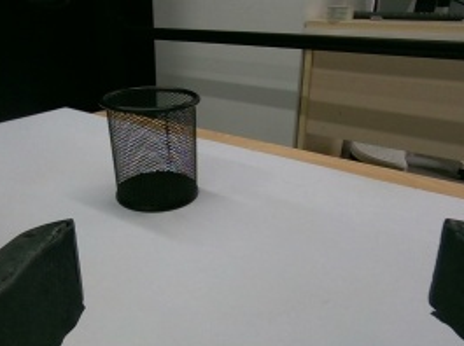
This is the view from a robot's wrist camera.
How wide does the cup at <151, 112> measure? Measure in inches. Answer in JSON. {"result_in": 2.9}
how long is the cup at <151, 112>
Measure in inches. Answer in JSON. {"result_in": 4.9}
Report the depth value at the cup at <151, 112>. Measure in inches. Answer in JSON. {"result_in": 12.2}
